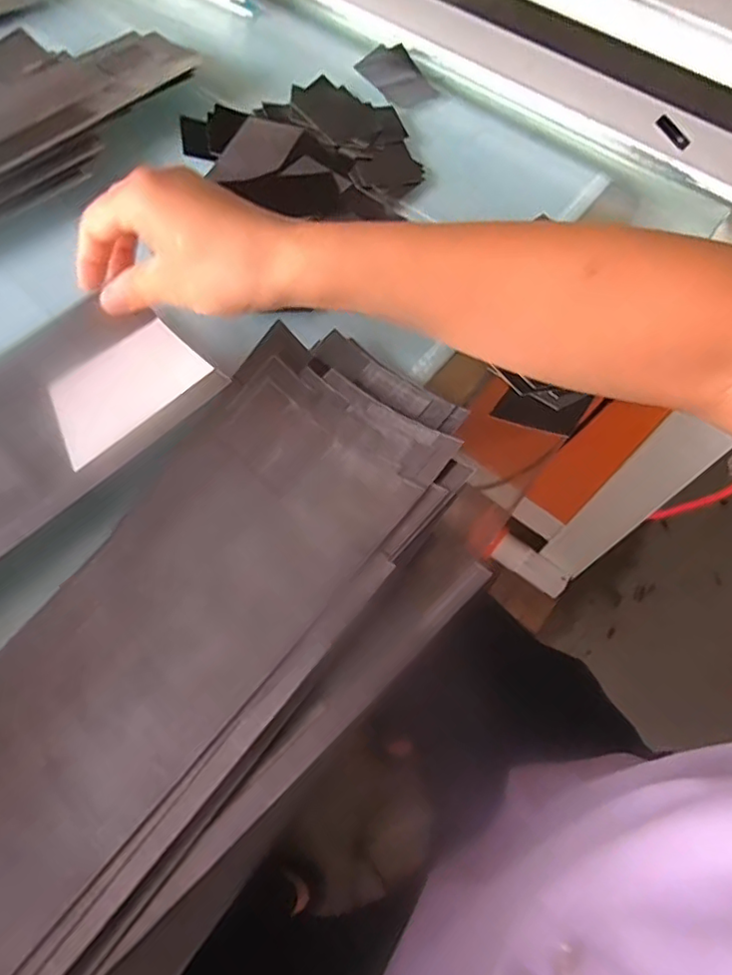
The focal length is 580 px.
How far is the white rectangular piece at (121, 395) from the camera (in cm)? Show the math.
Edges: (71, 468), (211, 365)
Real size ≈ 9.9 cm
Apparent size = √((211 - 71)² + (468 - 365)²) = 174 px
Distance from the camera = focal length · real size / apparent size = 580 · 9.9 / 174 = 33.0 cm
